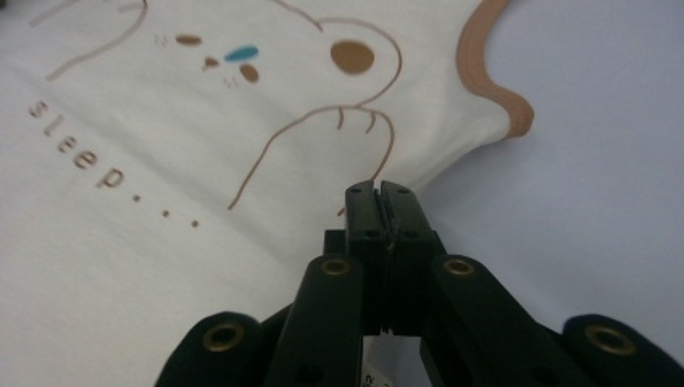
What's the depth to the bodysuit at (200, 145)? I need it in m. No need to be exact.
0.15 metres or so.
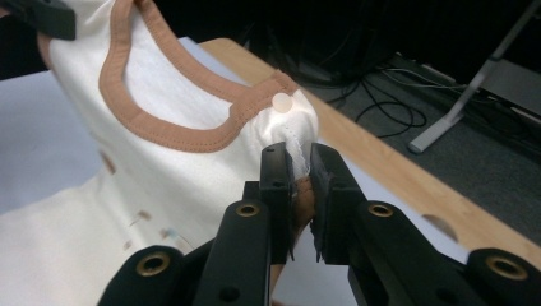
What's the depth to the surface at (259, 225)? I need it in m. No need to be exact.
0.06 metres or so.
